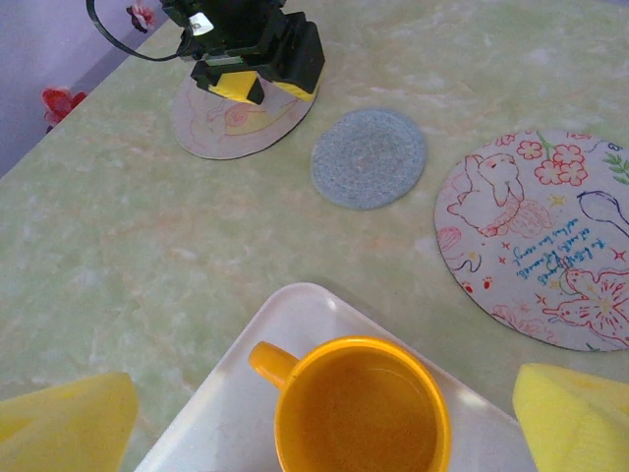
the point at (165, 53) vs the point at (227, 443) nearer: The point at (227, 443).
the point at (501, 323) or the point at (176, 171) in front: The point at (501, 323).
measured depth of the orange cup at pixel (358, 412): 258 millimetres.
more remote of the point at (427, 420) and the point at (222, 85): The point at (222, 85).
